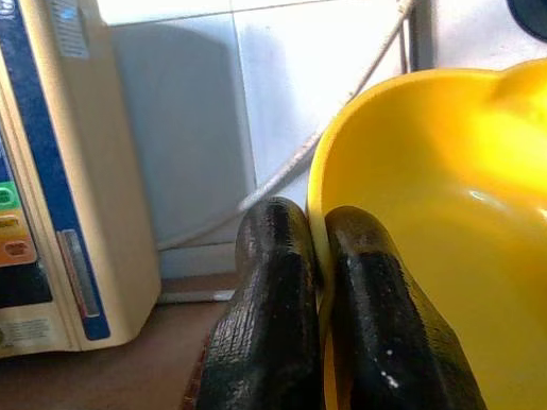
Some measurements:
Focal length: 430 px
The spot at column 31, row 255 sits 30.4 cm from the camera.
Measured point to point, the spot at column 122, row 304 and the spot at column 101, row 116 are 14.4 cm apart.
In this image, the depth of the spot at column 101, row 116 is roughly 33.1 cm.
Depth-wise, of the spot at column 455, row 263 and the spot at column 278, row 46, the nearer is the spot at column 455, row 263.
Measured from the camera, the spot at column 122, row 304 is 32.6 cm away.
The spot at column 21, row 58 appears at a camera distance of 27.4 cm.
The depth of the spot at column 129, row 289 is 33.8 cm.
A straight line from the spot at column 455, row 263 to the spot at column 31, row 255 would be 27.9 cm long.
